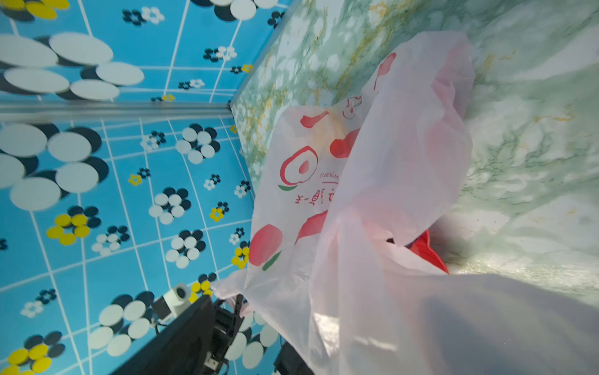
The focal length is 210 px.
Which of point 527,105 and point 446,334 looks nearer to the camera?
point 446,334

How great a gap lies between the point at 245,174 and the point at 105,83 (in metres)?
0.451

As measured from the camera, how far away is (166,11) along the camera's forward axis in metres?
0.449

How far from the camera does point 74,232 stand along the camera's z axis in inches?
23.67

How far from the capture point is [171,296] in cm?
39.7

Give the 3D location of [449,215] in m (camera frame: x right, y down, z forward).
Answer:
(0.213, 0.037, 0.292)

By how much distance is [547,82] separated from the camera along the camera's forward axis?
0.646 ft

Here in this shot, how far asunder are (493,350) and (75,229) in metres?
0.844

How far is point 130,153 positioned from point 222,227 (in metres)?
0.350

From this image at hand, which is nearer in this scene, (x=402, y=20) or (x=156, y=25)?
(x=402, y=20)

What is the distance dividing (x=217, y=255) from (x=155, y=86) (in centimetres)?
53.4

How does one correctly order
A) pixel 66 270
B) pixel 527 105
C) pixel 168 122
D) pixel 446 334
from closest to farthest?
pixel 446 334 < pixel 527 105 < pixel 66 270 < pixel 168 122

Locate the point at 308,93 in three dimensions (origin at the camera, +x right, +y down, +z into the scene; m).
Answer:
(0.023, -0.186, 0.450)

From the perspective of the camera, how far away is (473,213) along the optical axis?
268 mm

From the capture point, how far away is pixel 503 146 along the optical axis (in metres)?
0.233

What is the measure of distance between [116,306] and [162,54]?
640mm

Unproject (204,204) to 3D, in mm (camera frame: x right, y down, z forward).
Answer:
(-331, 56, 778)

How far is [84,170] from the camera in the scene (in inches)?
24.63

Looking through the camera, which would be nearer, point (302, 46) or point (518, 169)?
point (518, 169)

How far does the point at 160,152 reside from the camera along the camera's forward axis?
726mm

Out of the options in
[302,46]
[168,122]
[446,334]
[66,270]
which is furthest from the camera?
[168,122]

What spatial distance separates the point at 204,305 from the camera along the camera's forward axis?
0.313ft

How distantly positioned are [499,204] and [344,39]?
0.326 metres
